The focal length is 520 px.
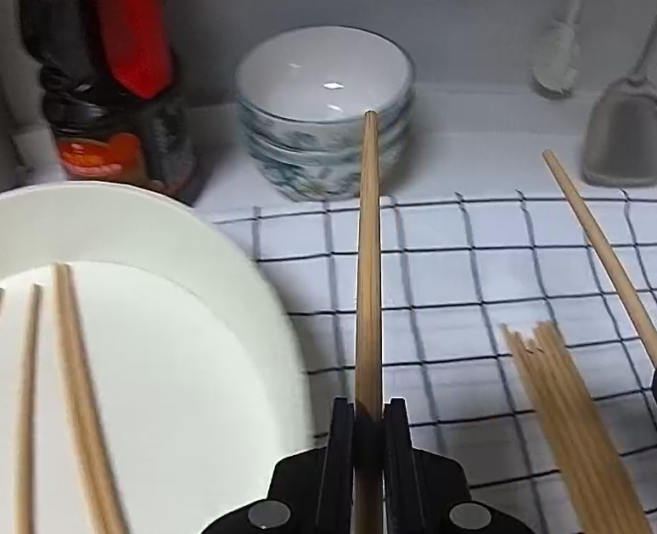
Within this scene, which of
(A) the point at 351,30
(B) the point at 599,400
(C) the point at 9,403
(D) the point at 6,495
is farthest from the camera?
(A) the point at 351,30

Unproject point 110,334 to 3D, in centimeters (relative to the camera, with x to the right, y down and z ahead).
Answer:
(-12.2, 3.6, 27.2)

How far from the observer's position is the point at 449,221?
34.5 cm

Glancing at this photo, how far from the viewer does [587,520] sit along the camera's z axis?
229mm

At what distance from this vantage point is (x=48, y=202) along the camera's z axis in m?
0.272

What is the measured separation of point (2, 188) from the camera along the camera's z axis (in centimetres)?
36.3

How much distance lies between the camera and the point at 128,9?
24.3 centimetres

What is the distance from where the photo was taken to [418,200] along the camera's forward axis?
0.353 meters

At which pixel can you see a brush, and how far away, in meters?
(564, 56), 0.386 meters

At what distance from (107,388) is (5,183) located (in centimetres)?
23.2

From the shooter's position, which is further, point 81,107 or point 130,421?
point 81,107

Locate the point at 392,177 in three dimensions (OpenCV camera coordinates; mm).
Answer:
(50, -71, 403)

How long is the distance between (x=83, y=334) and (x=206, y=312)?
0.241 feet

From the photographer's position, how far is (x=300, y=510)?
0.080 metres

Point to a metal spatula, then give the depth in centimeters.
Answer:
(627,132), 35.8 centimeters

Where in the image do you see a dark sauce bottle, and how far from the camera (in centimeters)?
[105, 56], 27.4 centimeters

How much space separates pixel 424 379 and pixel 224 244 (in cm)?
13.5

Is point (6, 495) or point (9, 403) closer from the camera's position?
point (6, 495)

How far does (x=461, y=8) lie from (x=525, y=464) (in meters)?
0.334

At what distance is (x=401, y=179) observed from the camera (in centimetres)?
40.3
